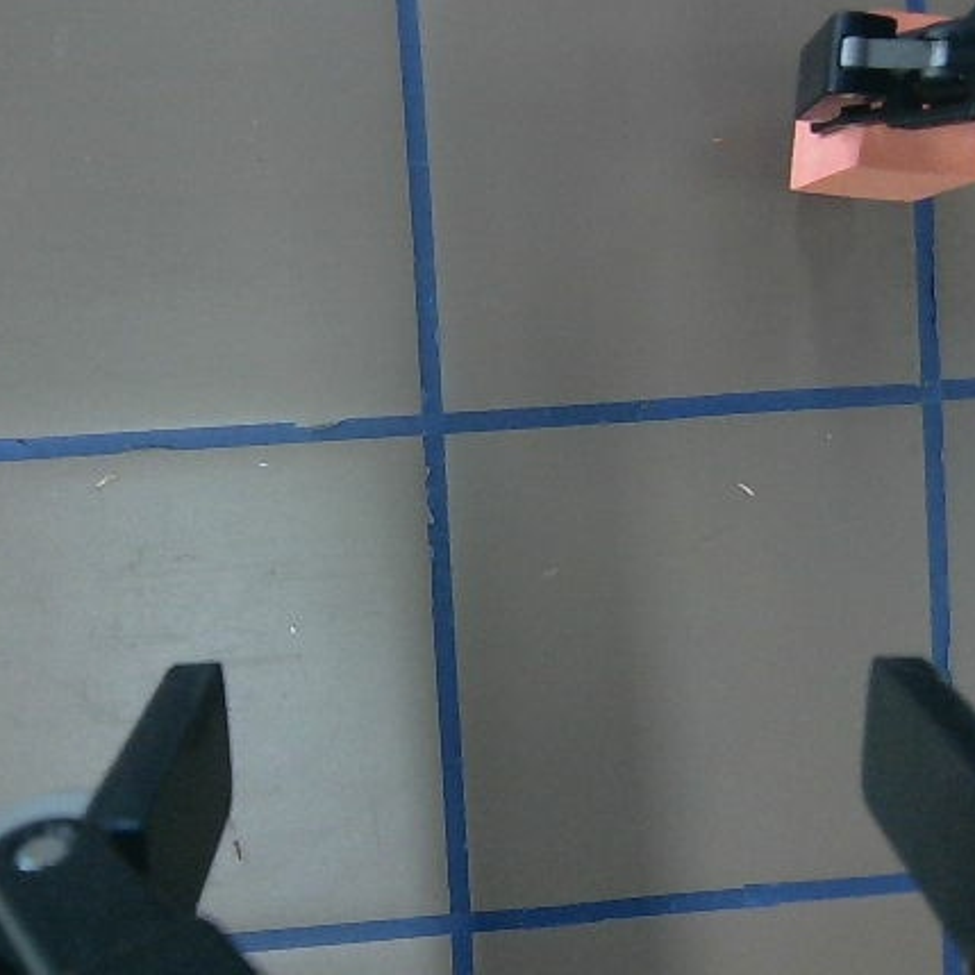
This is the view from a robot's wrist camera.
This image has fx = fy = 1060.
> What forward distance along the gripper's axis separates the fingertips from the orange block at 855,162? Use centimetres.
About 29.6 cm.
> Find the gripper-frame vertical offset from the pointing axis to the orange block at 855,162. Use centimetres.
Up by 8.7 cm.
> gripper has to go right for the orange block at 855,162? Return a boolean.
True
